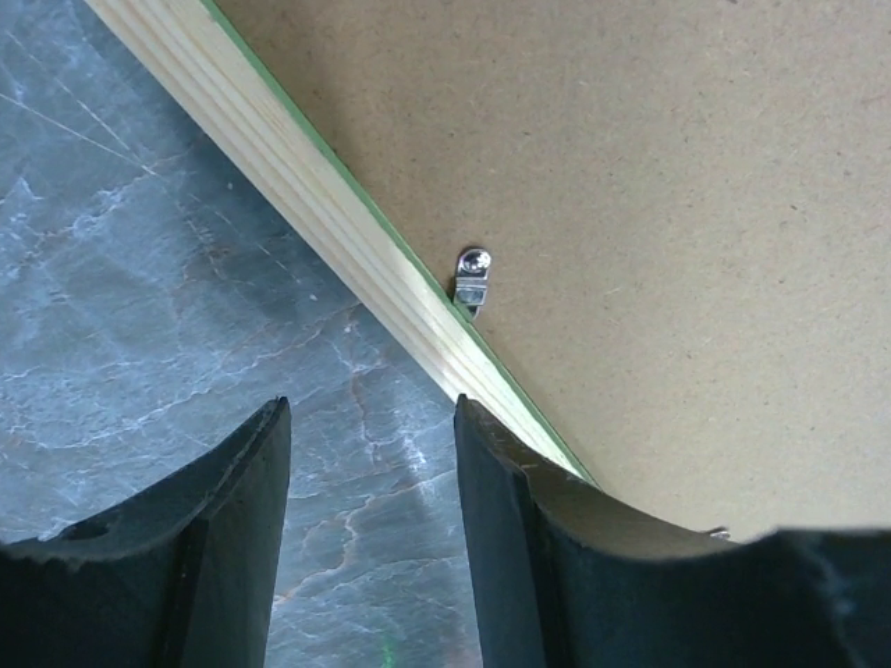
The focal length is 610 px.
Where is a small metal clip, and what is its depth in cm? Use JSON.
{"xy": [472, 272], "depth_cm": 15.0}
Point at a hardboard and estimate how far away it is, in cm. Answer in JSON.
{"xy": [689, 156], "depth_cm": 13.5}
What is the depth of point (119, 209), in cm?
14.2
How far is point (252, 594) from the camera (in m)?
0.099
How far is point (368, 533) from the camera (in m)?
0.239
